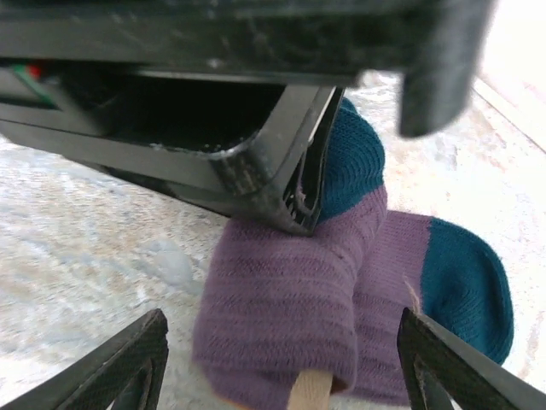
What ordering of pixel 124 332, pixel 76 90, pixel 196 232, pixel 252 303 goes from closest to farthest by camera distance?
pixel 76 90, pixel 124 332, pixel 252 303, pixel 196 232

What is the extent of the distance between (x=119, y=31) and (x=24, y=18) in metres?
0.015

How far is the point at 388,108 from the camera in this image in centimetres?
21.4

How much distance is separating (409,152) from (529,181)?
0.096m

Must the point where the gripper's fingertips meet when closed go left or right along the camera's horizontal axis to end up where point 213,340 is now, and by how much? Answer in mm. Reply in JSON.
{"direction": "left", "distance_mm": 20}

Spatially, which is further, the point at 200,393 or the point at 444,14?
the point at 200,393

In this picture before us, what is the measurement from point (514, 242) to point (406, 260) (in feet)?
0.302

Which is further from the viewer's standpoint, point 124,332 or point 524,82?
point 524,82

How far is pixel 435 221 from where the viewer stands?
0.512 ft

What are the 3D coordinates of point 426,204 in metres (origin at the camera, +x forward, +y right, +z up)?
(0.187, 0.085, 0.001)

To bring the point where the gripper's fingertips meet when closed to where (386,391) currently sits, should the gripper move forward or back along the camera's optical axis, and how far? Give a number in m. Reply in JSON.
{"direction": "forward", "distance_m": 0.029}

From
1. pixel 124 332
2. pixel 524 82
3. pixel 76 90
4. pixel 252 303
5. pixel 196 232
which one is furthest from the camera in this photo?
pixel 524 82

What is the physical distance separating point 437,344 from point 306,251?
0.147ft

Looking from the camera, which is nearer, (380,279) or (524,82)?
(380,279)

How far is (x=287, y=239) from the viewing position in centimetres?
10.6

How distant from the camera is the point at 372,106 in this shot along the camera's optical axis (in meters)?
0.210

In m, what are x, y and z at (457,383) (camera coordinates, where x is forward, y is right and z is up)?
(0.064, 0.035, -0.035)

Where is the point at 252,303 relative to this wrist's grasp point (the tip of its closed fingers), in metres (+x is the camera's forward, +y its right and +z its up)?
(0.003, -0.009, 0.006)

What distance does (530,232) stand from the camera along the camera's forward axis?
20.2 cm

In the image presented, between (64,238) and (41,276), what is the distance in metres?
0.015

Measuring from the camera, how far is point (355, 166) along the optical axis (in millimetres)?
118

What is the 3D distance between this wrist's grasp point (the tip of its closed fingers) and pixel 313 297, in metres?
0.012

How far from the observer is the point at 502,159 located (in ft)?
0.741

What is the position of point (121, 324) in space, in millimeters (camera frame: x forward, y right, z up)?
(118, -55, -42)

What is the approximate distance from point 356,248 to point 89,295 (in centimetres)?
9.8

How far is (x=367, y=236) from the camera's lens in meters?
0.128

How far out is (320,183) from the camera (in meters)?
0.113
